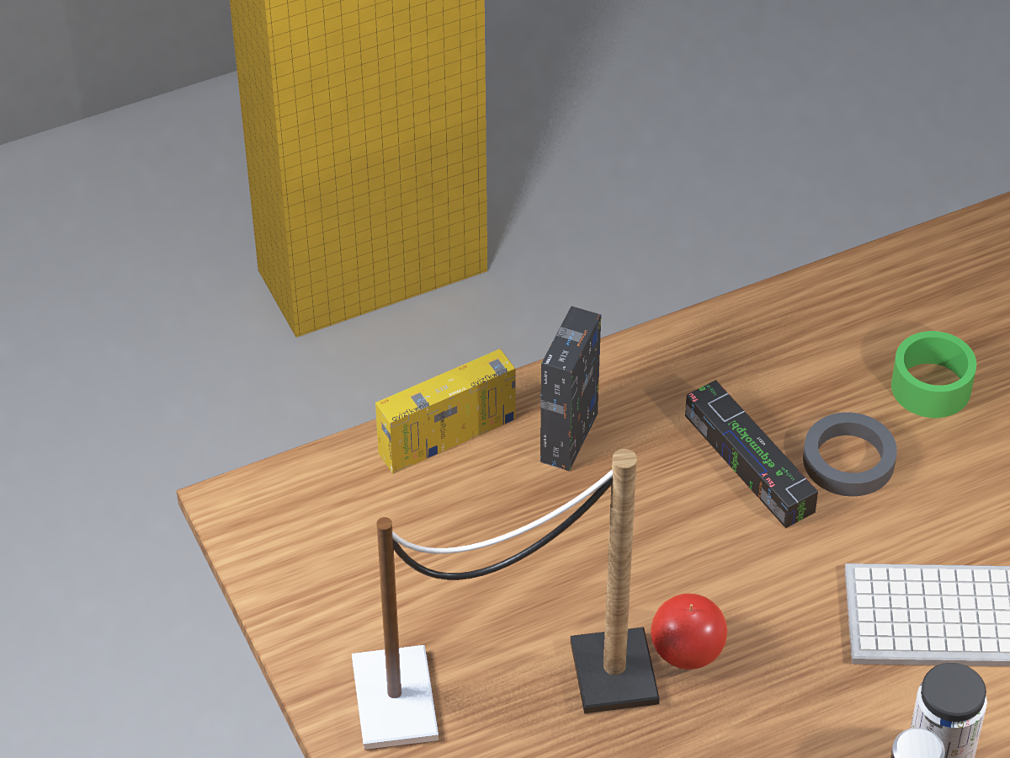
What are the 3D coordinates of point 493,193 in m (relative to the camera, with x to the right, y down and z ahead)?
(-0.020, -0.328, 4.769)

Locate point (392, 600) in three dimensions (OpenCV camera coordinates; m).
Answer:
(-0.116, 0.229, 2.788)

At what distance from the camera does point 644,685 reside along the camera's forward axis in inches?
115.41

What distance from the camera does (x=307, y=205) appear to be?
4327 mm

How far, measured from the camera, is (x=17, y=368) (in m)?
4.504

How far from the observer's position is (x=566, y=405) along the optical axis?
10.033ft

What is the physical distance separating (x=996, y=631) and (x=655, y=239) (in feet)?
5.953

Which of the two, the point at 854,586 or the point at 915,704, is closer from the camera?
the point at 915,704

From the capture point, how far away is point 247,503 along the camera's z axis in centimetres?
311.7

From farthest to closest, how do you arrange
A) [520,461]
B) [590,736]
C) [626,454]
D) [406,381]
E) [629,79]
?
[629,79] > [406,381] > [520,461] > [590,736] > [626,454]

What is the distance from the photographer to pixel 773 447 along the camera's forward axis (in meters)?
3.116

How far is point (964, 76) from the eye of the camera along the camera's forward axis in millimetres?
4963

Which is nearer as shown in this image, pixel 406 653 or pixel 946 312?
pixel 406 653

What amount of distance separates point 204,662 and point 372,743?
1.269 metres

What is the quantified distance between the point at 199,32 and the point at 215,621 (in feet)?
4.014

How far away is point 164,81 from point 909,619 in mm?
2343

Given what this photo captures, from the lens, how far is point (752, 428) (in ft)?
10.285

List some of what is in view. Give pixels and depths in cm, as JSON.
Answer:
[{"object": "box", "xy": [570, 387], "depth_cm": 303.3}]
